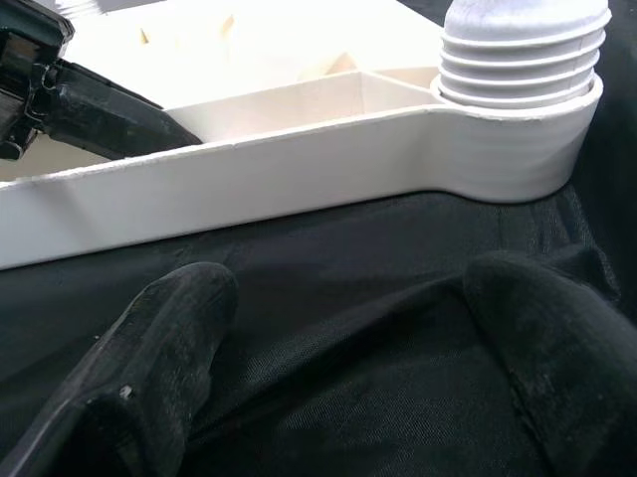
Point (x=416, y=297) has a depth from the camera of 10.2 centimetres.
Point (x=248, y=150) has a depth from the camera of 13.1 centimetres.
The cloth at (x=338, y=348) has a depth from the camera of 9.3 centimetres.
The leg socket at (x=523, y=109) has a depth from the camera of 11.6 centimetres.
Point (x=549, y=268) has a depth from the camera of 7.8 centimetres.
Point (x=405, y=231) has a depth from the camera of 13.3 centimetres.
